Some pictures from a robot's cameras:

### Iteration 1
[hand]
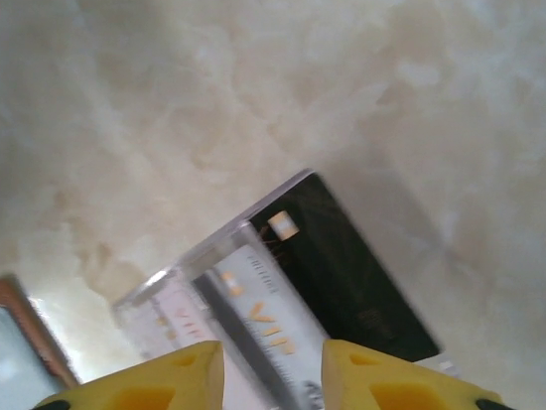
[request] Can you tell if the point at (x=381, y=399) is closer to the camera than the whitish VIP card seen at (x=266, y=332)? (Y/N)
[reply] Y
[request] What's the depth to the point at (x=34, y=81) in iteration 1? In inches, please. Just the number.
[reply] 8.3

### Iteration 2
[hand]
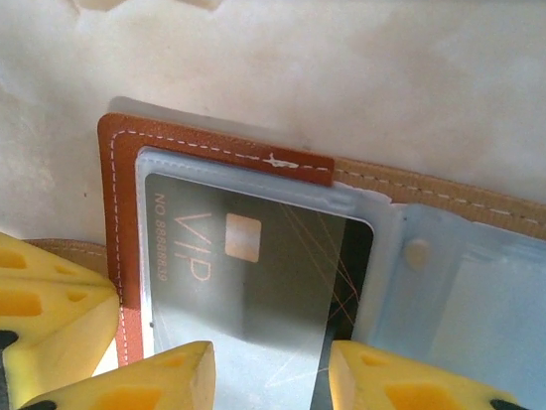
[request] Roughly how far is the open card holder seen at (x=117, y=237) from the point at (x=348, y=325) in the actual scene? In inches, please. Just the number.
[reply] 2.5
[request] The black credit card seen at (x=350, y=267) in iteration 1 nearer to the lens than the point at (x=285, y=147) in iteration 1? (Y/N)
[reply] Y

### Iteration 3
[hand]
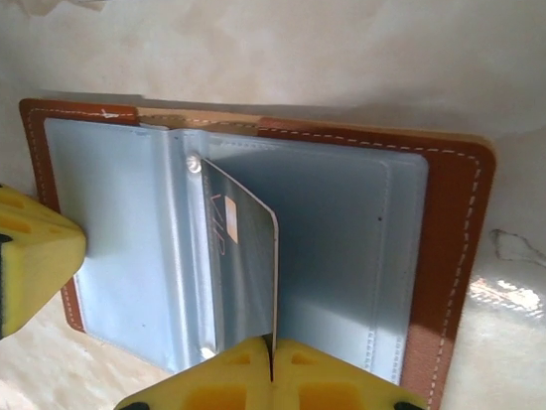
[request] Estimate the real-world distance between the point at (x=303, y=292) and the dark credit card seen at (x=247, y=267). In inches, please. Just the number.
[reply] 0.7
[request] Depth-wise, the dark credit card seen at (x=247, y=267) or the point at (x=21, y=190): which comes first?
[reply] dark credit card seen at (x=247, y=267)
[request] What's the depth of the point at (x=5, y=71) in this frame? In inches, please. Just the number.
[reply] 5.9
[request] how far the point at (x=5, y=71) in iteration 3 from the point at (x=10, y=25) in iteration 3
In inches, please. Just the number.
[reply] 0.7
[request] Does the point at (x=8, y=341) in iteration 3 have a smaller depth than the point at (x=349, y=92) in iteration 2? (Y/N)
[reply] N
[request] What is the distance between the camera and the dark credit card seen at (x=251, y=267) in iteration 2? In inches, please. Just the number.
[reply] 3.6
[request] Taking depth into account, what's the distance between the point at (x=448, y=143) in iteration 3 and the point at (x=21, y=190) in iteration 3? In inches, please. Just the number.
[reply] 6.8
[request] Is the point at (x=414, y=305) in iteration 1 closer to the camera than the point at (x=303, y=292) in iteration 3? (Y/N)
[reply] N
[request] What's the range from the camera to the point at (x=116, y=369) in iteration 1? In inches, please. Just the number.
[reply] 8.0
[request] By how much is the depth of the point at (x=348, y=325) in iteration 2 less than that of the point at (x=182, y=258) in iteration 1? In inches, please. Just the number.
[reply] 4.7
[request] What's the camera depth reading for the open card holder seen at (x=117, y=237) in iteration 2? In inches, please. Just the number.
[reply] 4.1
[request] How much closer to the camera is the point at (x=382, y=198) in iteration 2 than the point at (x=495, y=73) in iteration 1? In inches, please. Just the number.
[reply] 5.9
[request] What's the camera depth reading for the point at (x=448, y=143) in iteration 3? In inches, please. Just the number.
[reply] 3.5
